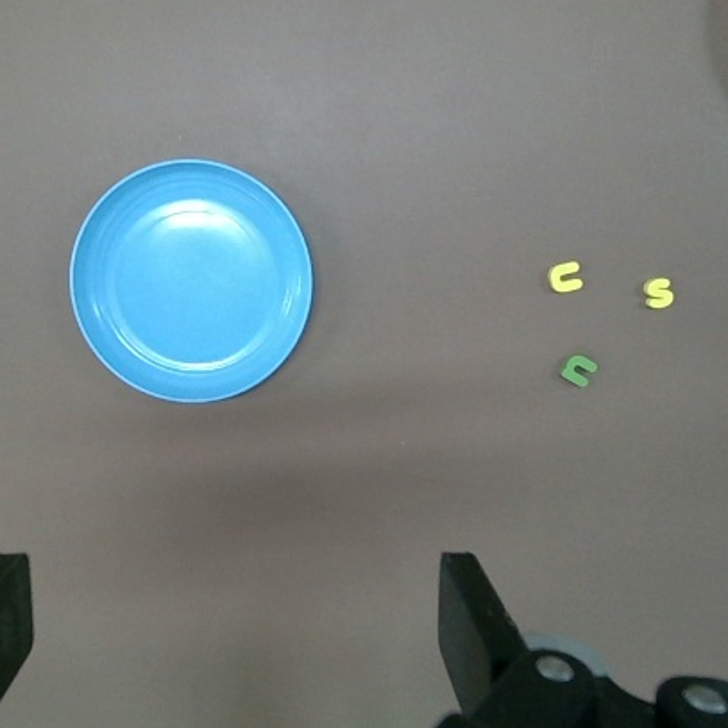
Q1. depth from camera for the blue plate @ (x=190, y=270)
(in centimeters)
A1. 57.9 cm.

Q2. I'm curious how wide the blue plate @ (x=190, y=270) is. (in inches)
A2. 7.8 in.

